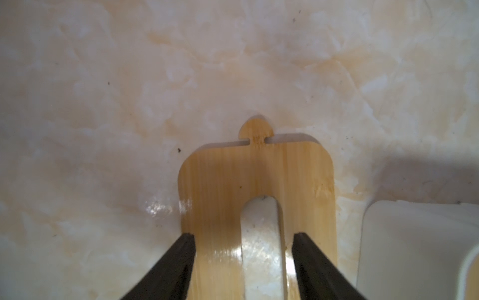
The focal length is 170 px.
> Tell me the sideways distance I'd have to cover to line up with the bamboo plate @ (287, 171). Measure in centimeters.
My estimate is 3.1 cm to the right.
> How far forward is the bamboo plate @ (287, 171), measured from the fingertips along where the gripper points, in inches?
Still 1.4 in.
